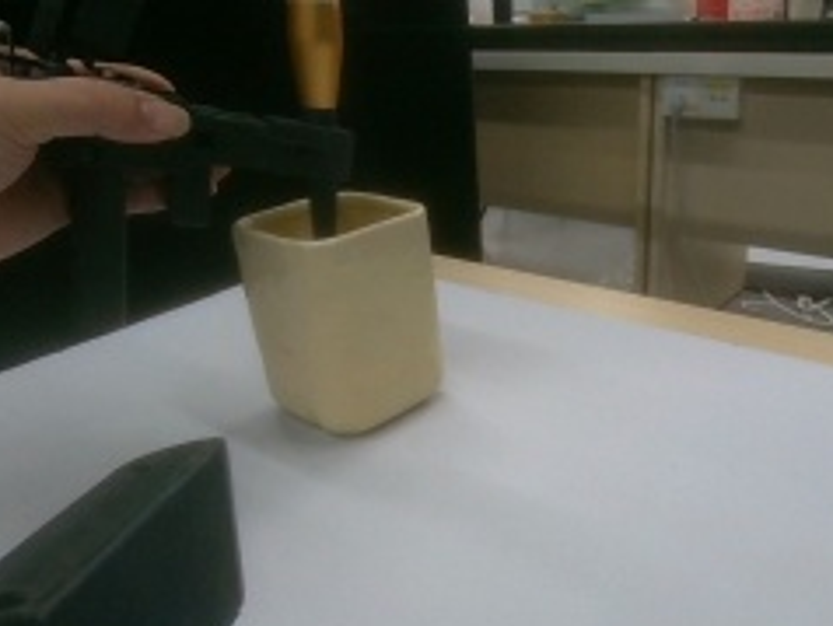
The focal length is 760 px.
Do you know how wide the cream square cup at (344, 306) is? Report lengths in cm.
~9.8 cm
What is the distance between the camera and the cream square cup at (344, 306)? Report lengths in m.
~0.371 m
